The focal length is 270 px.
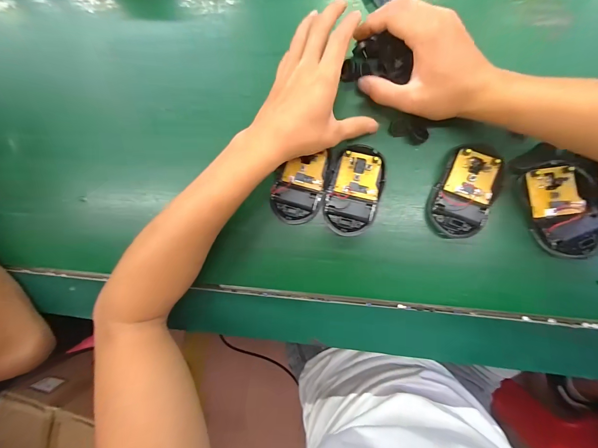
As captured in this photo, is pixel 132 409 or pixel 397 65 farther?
pixel 397 65

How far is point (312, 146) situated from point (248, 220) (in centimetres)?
11.8

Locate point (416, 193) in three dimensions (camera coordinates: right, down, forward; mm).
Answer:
(128, -33, 289)

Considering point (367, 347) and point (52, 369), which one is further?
point (52, 369)

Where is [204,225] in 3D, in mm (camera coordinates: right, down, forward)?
(-89, 2, 251)

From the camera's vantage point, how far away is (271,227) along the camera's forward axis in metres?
0.328

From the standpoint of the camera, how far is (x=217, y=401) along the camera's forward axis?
3.506 feet

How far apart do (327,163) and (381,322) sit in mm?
410

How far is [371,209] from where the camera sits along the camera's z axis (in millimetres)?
283

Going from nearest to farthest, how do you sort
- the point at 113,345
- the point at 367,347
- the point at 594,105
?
1. the point at 594,105
2. the point at 113,345
3. the point at 367,347

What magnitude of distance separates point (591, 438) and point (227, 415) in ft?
3.575

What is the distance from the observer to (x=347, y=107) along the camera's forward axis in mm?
301

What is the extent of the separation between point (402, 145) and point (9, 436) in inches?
57.35

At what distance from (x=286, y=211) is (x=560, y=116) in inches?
9.59

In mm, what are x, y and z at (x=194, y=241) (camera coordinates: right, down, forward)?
(-102, 17, 259)

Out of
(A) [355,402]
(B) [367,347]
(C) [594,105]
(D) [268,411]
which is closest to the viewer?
(C) [594,105]

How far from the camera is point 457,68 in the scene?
0.742 ft

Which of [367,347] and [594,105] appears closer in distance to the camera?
[594,105]

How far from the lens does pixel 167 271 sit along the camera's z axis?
25.6 cm

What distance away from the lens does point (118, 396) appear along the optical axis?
214 millimetres

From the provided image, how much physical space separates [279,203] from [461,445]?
0.293 meters

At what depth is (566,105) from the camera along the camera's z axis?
0.197 m

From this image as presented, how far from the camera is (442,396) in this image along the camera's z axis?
0.359 m
